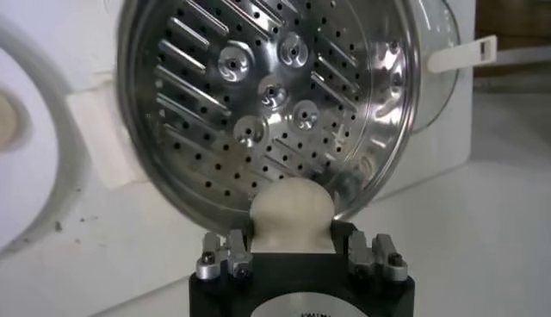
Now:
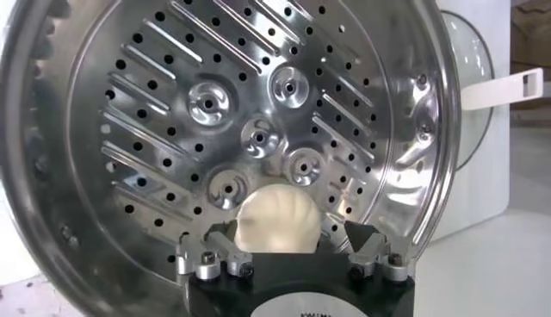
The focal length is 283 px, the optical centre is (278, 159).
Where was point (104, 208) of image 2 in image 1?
[159, 145]
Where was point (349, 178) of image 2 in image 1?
[339, 124]
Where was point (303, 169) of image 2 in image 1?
[304, 116]
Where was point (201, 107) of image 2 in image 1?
[227, 67]
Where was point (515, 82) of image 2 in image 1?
[474, 48]
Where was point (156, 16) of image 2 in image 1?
out of view
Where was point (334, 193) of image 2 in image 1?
[327, 135]
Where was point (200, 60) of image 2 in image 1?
[226, 30]
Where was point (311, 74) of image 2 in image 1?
[309, 41]
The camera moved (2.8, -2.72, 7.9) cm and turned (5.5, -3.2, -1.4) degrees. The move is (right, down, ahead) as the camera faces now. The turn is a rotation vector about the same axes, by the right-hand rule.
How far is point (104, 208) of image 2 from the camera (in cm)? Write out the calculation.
Same point in image 1: (159, 145)
Lens distortion: small
With the camera's turn undone = (159, 145) rotated by (-5.5, 3.2, 1.4) degrees = (177, 170)
Disparity in x = 177 - 104 = 73 px
Pixels from centre = 177 - 278 = -101 px
Depth = (focal length · move right - pixels from centre · move ahead) / disparity = (283 · 2.8 - (-101) · 7.9) / 73 = (792.4 - (-797.9)) / 73 = 1590.3 / 73 = 21.8 cm
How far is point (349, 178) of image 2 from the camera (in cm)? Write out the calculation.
Same point in image 1: (339, 124)
Lens distortion: small
With the camera's turn undone = (339, 124) rotated by (-5.5, 3.2, 1.4) degrees = (356, 153)
Disparity in y = 153 - 178 = -25 px
Pixels from centre = 153 - 159 = -6 px
Depth = (focal length · move down - pixels from centre · move ahead) / disparity = (283 · (-2.72) - (-6) · 7.9) / (-25) = (-769.76 - (-47.4)) / (-25) = -722.36 / (-25) = 28.9 cm
